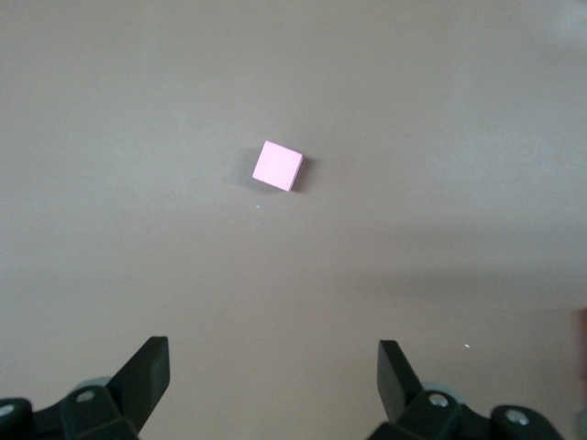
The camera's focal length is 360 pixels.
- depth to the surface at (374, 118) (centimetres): 59.3
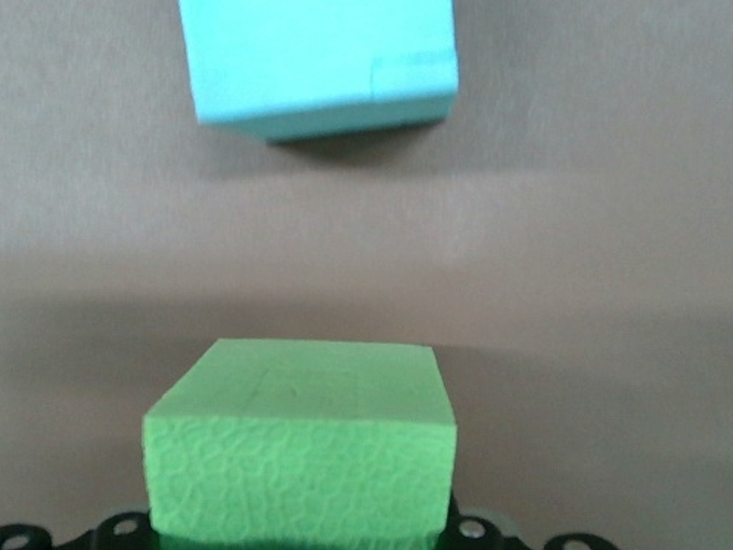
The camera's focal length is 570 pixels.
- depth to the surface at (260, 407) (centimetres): 10.8
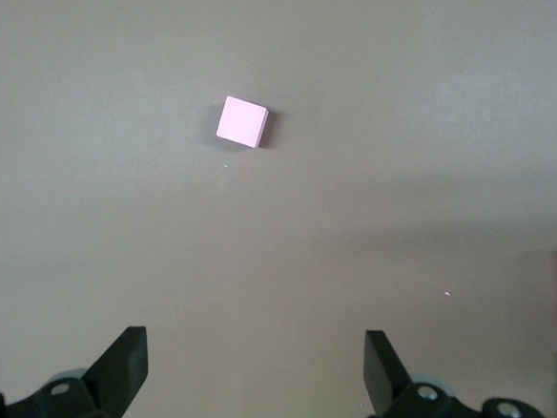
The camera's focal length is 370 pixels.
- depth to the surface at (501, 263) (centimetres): 62.3
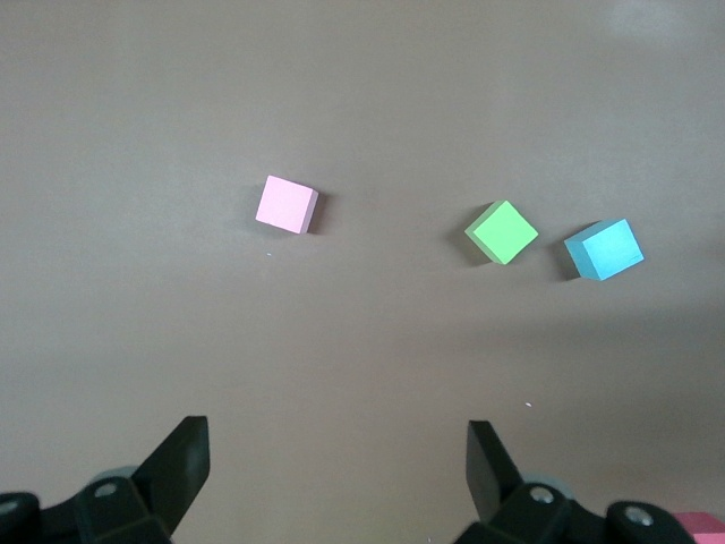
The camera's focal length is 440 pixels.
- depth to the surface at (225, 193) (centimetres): 62.5
